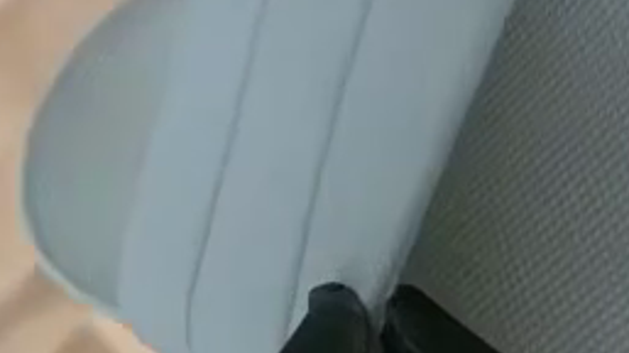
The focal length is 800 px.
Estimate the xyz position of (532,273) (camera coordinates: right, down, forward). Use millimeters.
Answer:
(34, 15, 128)

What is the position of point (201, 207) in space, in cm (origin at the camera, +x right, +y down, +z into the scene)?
(-2.1, 0.6, 14.4)

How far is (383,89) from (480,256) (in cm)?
3.3

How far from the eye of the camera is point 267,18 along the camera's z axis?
0.454ft

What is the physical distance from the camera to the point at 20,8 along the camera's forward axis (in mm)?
212

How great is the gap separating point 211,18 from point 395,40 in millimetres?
48

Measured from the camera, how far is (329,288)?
103 millimetres

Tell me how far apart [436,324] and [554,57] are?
0.058 metres

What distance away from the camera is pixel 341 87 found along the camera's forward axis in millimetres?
123

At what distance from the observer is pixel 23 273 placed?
0.221m

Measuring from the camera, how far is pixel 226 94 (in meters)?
0.144

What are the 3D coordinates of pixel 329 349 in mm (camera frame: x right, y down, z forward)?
(1, 18, 82)

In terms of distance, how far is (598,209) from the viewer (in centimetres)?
12.7

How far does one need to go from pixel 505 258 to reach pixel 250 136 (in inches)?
1.85

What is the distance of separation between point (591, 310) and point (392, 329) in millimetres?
52

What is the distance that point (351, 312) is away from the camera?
0.304 feet

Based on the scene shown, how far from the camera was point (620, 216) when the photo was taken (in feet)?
0.415
